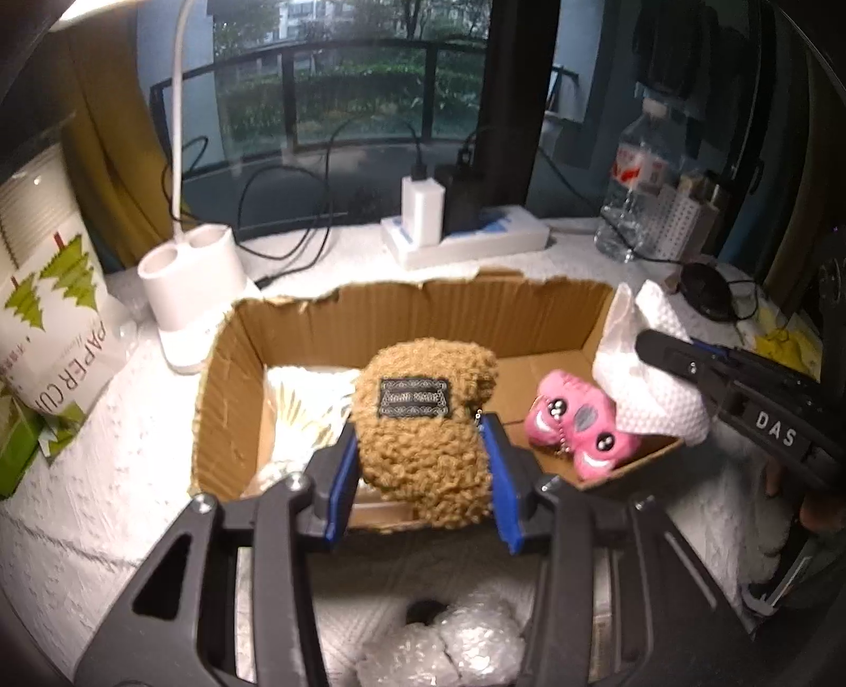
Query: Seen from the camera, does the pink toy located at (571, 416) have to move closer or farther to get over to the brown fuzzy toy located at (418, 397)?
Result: closer
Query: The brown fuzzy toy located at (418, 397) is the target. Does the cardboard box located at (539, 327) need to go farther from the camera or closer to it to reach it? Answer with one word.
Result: closer
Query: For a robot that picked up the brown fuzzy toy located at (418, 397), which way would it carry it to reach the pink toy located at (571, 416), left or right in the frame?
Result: right
